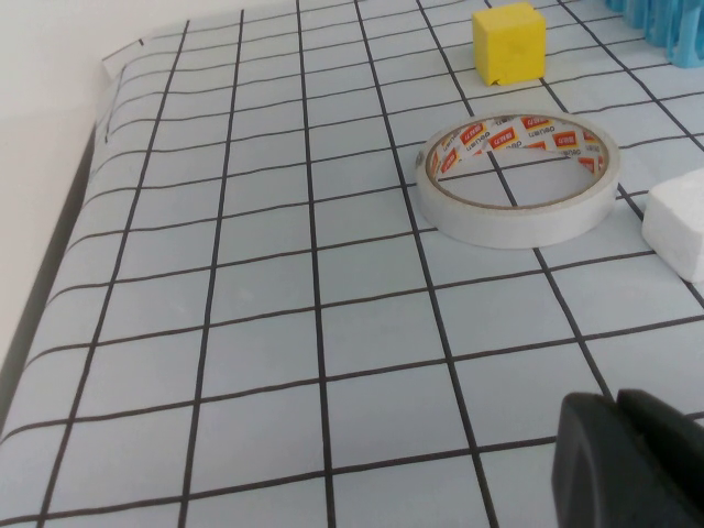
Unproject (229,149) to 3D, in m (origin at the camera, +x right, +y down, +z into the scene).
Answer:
(-0.078, -0.076, 0.417)

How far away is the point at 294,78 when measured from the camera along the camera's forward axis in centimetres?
48.5

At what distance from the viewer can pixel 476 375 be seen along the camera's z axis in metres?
0.251

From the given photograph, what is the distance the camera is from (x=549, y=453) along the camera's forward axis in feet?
0.728

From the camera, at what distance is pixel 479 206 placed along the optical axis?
0.989ft

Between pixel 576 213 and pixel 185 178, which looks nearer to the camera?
pixel 576 213

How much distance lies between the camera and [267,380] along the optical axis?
0.868 ft

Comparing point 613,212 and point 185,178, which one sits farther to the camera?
point 185,178

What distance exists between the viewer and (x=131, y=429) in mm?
256

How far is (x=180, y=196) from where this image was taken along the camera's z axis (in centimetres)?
38.2

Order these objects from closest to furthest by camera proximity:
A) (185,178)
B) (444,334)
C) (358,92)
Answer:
(444,334)
(185,178)
(358,92)

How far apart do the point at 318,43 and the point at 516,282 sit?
0.319 m

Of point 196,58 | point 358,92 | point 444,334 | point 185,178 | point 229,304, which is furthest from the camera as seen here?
point 196,58

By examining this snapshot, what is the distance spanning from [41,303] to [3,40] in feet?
1.054

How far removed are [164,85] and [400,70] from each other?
18.1cm

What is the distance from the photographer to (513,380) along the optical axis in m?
0.247

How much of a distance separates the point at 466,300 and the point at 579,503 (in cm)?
18.2

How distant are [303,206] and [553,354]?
0.522 feet

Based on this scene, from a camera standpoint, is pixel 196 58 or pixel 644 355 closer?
pixel 644 355

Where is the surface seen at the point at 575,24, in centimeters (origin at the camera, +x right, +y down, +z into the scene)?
(15.8, -17.5, 47.9)

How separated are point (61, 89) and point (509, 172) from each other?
0.493 metres

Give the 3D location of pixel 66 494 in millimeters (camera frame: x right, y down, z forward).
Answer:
(-101, 79, 237)

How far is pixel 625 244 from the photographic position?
0.962 feet
